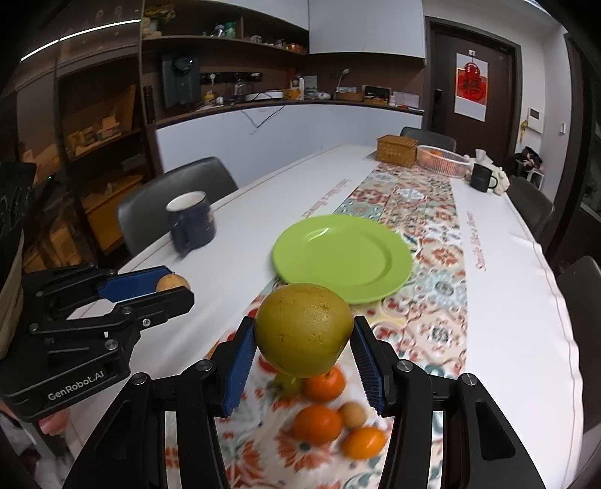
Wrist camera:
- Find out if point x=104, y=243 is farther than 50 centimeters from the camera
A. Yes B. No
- A. Yes
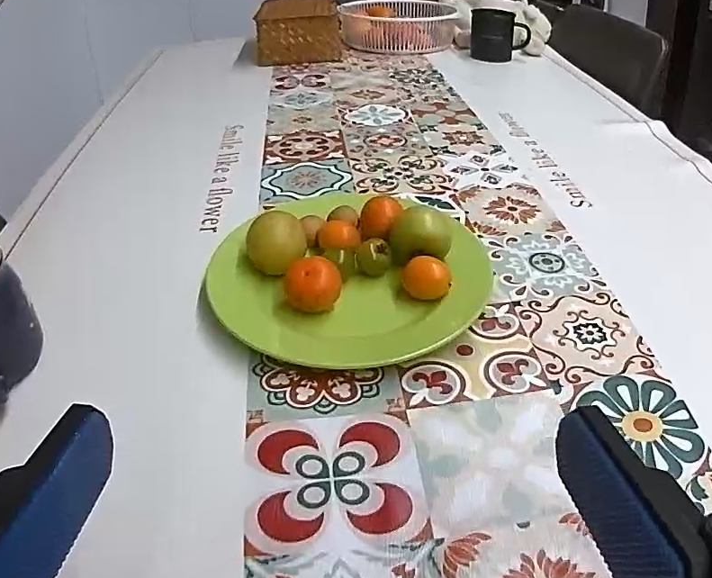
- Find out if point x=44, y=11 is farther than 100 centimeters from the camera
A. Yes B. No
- A. Yes
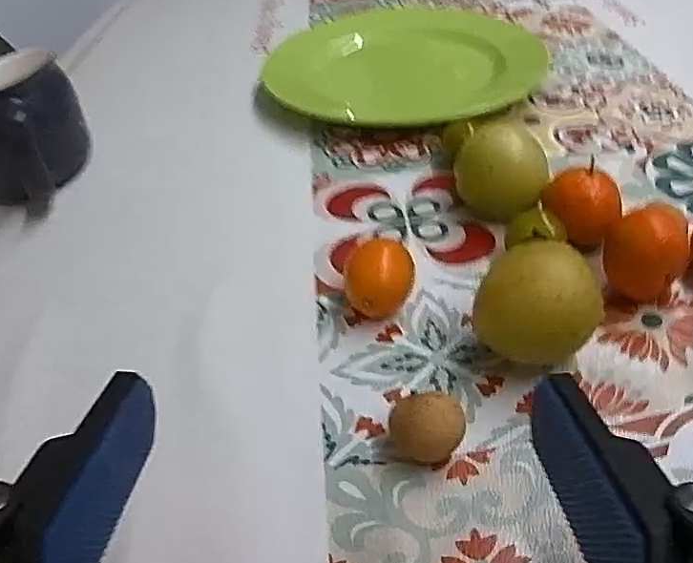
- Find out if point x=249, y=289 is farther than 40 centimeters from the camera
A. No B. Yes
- A. No
